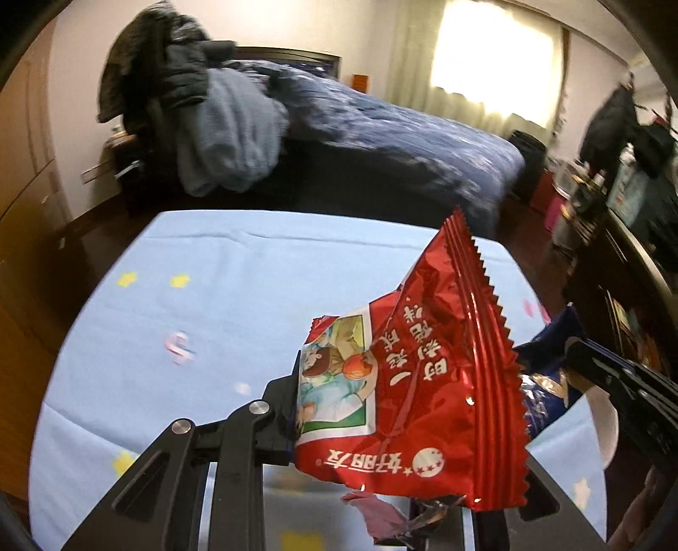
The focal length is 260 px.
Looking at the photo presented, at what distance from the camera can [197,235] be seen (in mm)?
299

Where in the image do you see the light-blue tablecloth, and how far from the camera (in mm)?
(237,305), 226 mm

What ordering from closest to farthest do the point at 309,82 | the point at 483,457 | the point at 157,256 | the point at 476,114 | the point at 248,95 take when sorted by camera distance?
the point at 483,457, the point at 157,256, the point at 248,95, the point at 309,82, the point at 476,114

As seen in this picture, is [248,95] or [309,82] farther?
[309,82]

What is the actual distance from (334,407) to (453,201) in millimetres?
574

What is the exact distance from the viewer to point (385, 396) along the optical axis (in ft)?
0.225

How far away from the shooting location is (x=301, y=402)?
79 millimetres

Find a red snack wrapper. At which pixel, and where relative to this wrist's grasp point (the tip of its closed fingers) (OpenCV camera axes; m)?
[424, 394], offset (0.023, -0.008, -0.070)

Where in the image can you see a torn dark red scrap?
[382,513]

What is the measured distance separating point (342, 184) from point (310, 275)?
51.9 centimetres

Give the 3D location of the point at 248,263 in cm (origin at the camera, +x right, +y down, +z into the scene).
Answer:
(-9.3, -3.0, 26.9)

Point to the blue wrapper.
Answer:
(545, 386)

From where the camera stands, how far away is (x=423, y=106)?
2.440 metres

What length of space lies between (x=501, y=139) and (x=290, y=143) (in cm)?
159.8

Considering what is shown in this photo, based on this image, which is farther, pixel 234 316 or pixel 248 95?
pixel 248 95

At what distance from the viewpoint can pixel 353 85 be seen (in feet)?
7.819

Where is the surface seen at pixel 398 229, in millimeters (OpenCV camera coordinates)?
(90, -87, 351)

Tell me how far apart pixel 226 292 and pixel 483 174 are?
59.7 centimetres

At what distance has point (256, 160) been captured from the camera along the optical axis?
22.03 inches

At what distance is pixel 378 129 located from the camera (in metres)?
0.630

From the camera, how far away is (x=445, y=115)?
7.665ft
